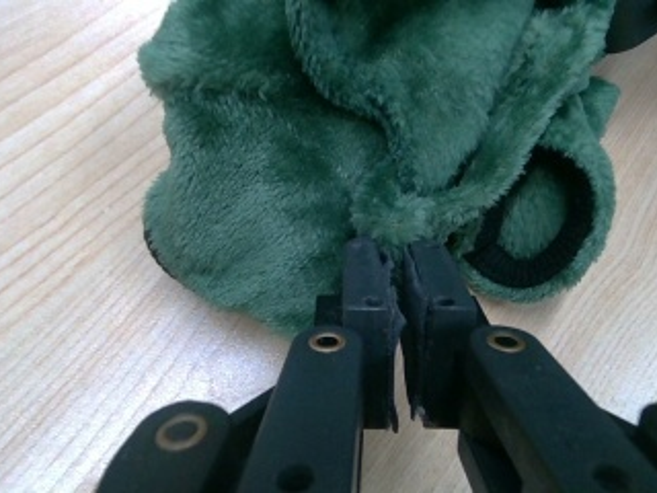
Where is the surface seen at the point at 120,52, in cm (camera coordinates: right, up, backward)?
(-7.8, 7.3, -16.9)

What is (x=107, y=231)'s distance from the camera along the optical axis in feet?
0.47

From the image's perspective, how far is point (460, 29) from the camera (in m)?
0.12

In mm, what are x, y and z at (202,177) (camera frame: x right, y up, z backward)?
(-30, 16, -107)

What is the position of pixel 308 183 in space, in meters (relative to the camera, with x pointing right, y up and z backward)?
(-0.005, 0.016, -0.113)

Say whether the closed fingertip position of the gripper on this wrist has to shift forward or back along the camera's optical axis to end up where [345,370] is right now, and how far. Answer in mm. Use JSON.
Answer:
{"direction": "back", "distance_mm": 49}

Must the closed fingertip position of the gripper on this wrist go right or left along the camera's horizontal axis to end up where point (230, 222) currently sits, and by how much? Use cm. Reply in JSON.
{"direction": "left", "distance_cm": 3.8}

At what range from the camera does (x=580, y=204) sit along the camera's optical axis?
0.12 metres

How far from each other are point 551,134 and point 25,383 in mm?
158

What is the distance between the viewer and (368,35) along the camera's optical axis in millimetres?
116

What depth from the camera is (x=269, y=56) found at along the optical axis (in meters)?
0.11

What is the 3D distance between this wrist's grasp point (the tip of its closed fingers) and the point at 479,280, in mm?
36

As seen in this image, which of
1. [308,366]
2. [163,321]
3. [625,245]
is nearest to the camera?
[308,366]

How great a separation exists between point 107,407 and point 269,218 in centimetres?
6.9

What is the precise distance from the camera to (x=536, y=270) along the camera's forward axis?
0.13m

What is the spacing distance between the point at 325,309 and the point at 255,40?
0.221ft

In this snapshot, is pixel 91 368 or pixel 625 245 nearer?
pixel 91 368

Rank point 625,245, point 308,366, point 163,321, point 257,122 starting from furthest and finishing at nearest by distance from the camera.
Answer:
point 625,245 → point 163,321 → point 257,122 → point 308,366

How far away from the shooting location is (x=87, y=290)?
134 mm

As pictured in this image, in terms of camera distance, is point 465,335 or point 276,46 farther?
point 276,46

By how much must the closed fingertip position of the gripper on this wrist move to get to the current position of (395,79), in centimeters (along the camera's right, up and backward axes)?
(0.3, 5.1, -0.2)

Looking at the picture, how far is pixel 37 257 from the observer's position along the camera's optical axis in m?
0.14

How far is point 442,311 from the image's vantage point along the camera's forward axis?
7.5cm

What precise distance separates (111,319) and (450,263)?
9.9 cm

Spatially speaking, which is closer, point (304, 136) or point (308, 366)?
point (308, 366)

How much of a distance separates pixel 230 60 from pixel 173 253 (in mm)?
48
